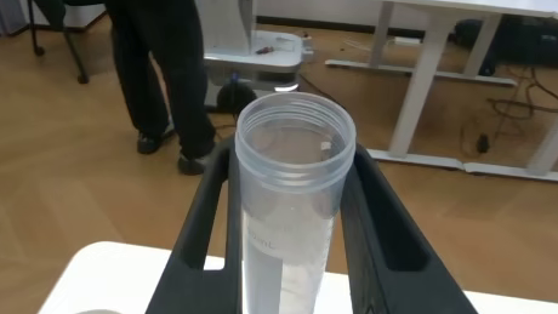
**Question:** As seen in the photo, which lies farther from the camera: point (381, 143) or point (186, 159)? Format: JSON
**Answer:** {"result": "point (381, 143)"}

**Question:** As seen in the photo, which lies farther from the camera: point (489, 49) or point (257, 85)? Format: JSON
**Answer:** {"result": "point (489, 49)"}

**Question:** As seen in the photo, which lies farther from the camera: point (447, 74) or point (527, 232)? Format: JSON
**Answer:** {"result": "point (447, 74)"}

